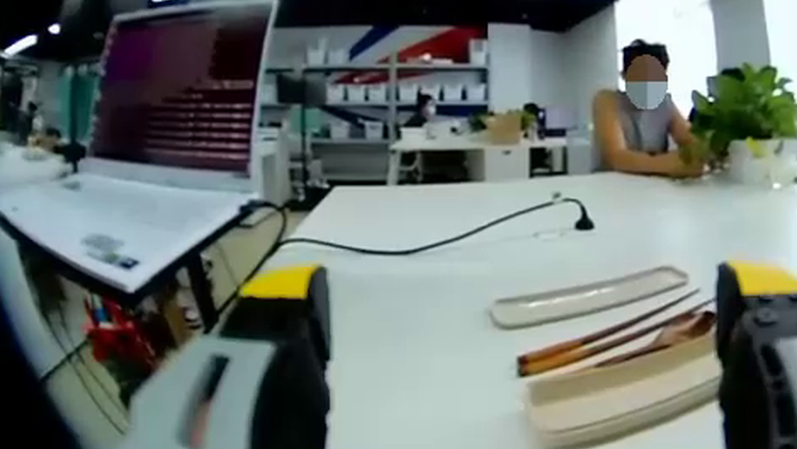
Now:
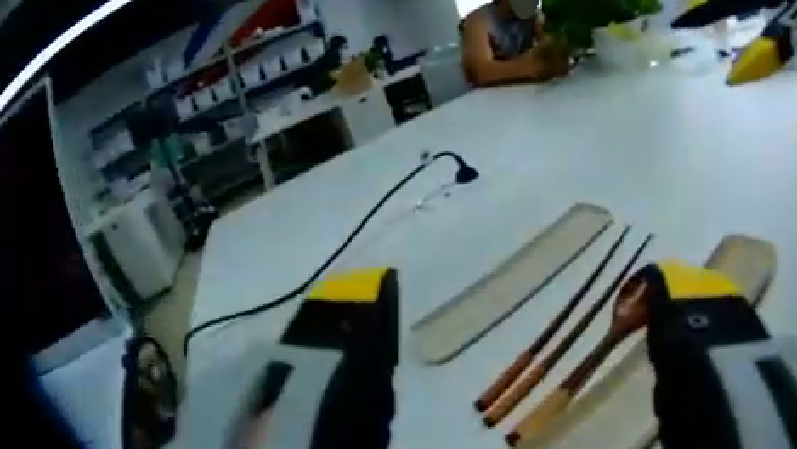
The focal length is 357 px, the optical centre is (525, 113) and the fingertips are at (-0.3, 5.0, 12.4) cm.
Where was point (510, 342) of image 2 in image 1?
[570, 331]
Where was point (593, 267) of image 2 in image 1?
[657, 307]
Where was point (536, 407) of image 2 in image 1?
[567, 372]
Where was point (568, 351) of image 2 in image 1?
[613, 348]
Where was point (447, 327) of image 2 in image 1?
[525, 309]
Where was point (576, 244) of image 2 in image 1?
[650, 290]
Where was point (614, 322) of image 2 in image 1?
[656, 340]
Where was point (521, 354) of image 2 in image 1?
[573, 339]
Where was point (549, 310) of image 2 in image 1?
[610, 322]
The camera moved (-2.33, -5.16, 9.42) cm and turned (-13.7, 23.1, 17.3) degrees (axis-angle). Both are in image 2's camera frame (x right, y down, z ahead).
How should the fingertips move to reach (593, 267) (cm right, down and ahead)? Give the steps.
In image 1: (657, 307)
Lens distortion: too large to triangulate
Depth ≈ 30.1 cm
Right of the camera ≈ 6.3 cm
Down from the camera ≈ 14.1 cm
Offset = (right, down, depth) − fingertips = (6.3, 14.1, 30.1) − (-0.3, 5.0, 12.4) = (6.6, 9.1, 17.7) cm
Between the fingers? no
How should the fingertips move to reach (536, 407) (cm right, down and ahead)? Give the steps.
In image 1: (567, 372)
Lens distortion: too large to triangulate
Depth ≈ 17.3 cm
Right of the camera ≈ 0.7 cm
Down from the camera ≈ 19.1 cm
Offset = (right, down, depth) − fingertips = (0.7, 19.1, 17.3) − (-0.3, 5.0, 12.4) = (1.0, 14.1, 4.9) cm
Between the fingers? no
